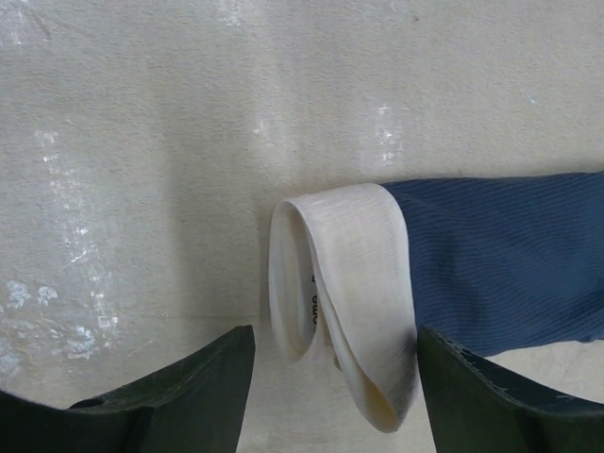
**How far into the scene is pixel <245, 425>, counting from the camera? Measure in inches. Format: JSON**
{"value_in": 4.4}

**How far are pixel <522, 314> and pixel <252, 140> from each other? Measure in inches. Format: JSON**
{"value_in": 5.1}

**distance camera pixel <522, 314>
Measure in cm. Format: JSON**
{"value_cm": 16.1}

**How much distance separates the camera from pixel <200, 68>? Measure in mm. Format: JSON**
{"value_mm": 137}

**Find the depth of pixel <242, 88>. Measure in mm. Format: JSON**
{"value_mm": 141}

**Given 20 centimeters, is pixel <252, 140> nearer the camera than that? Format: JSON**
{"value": true}

